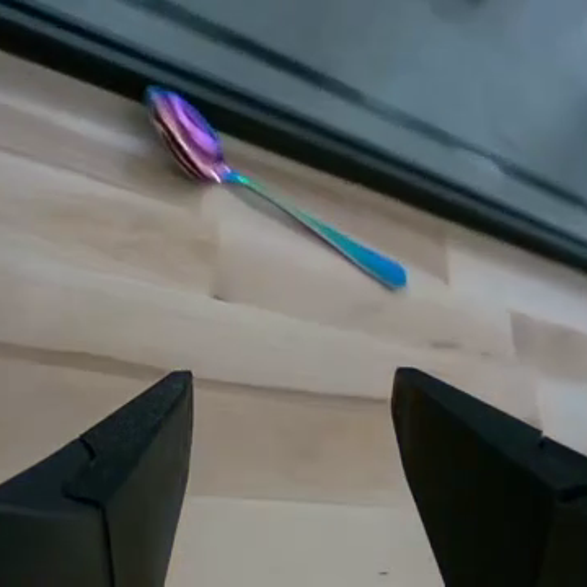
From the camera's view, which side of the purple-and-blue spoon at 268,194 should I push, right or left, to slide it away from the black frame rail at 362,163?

Right.

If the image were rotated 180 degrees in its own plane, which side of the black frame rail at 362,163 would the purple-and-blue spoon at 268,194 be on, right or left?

Right.

